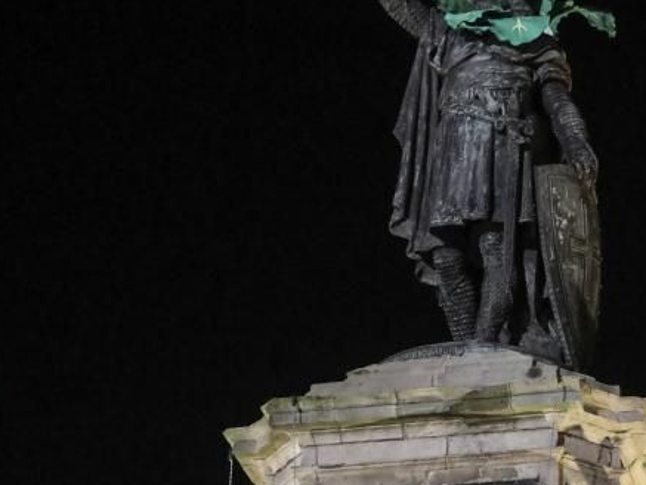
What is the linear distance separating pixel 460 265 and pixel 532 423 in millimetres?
2212

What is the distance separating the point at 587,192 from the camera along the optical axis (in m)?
15.2

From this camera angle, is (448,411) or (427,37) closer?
(448,411)

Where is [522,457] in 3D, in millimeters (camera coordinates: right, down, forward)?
(1403, 1513, 13417)

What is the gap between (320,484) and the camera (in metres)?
13.9

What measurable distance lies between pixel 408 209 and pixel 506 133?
1.04m

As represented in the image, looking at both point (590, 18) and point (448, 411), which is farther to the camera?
point (590, 18)

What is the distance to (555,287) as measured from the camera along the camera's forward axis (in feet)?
48.3

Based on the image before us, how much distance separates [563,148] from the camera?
15.4 m

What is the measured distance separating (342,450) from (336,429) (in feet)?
0.52

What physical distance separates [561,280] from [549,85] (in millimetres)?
1812

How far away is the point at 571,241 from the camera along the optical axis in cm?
1490

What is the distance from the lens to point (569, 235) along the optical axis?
14929 millimetres

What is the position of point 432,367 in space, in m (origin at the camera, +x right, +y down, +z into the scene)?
(0.80, 0.92, 14.09)

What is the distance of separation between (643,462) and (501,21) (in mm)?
3930

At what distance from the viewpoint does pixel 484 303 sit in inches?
593

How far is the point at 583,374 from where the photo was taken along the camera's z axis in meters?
14.0

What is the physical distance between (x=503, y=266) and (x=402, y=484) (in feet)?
7.24

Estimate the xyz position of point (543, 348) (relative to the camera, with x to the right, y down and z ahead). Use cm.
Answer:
(170, 82, 1474)

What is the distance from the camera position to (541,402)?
43.7 feet
